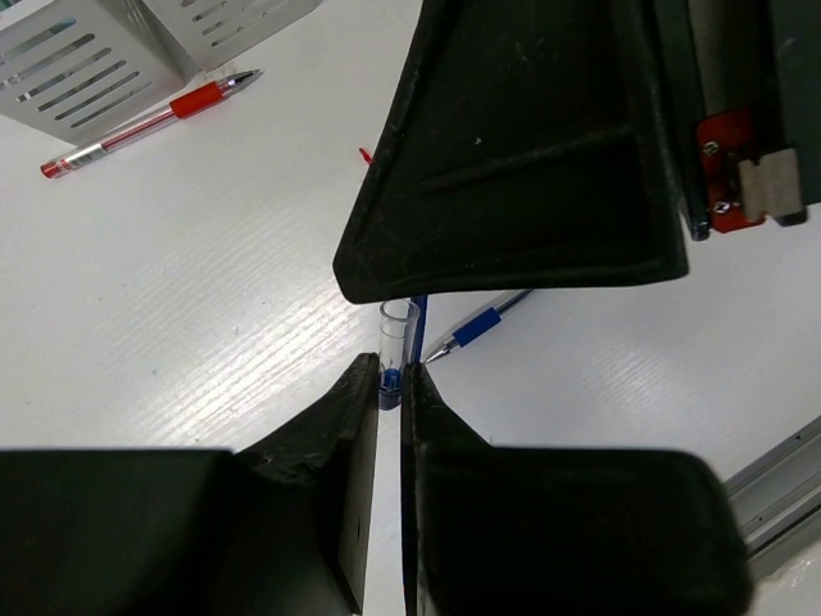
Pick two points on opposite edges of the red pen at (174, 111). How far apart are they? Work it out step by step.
True size ≈ 13.7 cm
Edges: (45, 174), (259, 71)
Apparent size = √((259 − 45)² + (174 − 71)²) = 237 px
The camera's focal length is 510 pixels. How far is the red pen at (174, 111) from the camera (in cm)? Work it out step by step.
Distance from the camera = focal length × true size ÷ apparent size = 510 × 13.7 ÷ 237 = 29.5 cm
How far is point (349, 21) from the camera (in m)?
0.29
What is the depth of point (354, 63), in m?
0.29
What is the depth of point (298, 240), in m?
0.30
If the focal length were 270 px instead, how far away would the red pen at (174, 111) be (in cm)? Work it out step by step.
Distance from the camera = focal length × true size ÷ apparent size = 270 × 13.7 ÷ 237 = 15.6 cm
